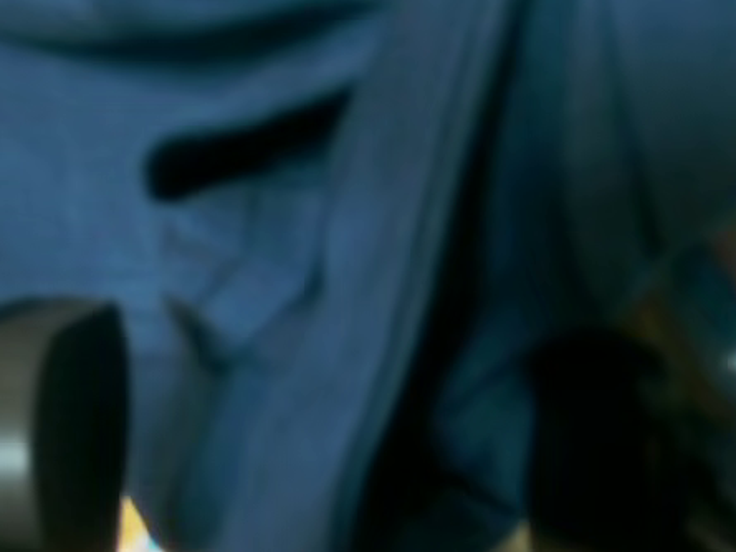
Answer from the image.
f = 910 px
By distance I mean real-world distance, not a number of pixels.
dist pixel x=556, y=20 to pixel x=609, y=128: 1.2cm
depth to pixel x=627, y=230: 9.9cm
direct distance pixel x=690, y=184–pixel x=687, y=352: 1.8cm
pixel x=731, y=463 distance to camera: 8.0cm
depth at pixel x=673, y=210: 10.1cm
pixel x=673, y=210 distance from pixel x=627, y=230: 0.6cm
